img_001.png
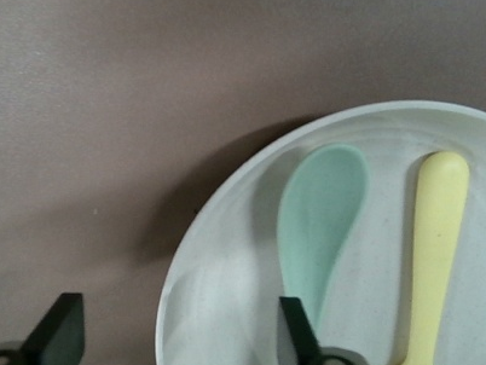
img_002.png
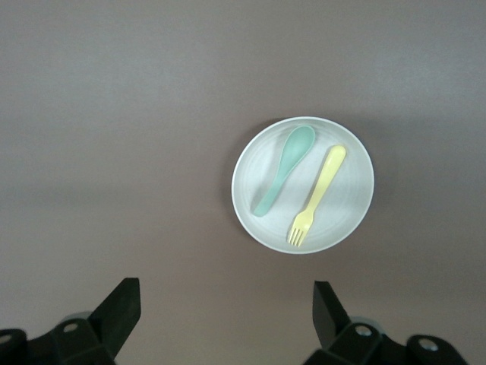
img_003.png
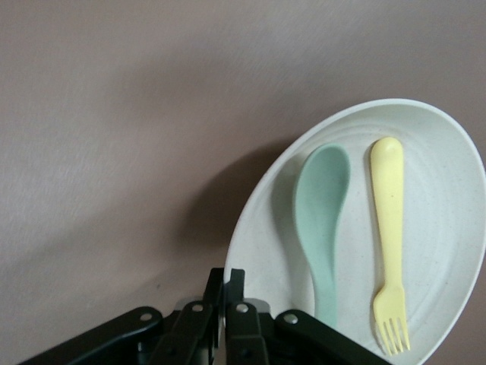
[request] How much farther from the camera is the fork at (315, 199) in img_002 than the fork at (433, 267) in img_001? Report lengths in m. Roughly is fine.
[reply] 0.21 metres
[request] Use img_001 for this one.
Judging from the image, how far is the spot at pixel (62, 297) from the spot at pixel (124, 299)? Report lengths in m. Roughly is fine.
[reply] 0.06 metres
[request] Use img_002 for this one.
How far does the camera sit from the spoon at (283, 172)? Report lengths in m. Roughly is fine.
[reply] 0.41 metres
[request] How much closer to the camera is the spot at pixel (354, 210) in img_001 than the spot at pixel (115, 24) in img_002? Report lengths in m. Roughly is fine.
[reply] 0.17 metres
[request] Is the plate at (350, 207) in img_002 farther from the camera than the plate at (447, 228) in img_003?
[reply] Yes
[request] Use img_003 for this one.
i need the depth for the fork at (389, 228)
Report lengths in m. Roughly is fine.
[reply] 0.22 metres
